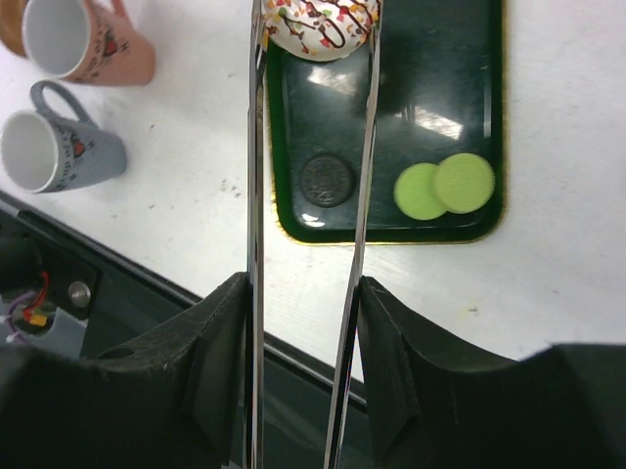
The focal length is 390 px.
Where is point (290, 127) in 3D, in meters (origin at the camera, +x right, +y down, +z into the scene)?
(-0.017, -0.091, 0.332)

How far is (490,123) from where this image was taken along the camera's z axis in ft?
0.929

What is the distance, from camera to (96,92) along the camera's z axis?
0.393 m

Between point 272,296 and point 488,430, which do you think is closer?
point 488,430

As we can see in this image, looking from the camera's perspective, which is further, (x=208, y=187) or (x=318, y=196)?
(x=208, y=187)

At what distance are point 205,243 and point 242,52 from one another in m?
0.181

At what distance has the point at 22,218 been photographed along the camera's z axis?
1.474ft

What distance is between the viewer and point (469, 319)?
313 mm

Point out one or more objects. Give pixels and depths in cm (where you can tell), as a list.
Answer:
- dark green tray (486,117): 28.4 cm
- dark cookie (324,181): 31.6 cm
- grey cup (59,147): 31.1 cm
- white sprinkled donut (319,21): 15.7 cm
- pink cup (83,44)

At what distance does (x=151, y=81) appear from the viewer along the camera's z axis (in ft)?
1.218

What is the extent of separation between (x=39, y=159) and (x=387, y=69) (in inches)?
12.67

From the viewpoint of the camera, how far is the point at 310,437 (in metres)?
0.376

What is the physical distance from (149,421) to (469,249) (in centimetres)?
29.0

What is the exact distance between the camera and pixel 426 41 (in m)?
0.289

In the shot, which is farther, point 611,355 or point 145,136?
point 145,136

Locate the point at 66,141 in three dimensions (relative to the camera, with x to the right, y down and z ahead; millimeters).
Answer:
(-203, -76, 316)

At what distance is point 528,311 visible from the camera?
29.8 centimetres

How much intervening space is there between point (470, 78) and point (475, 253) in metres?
0.133
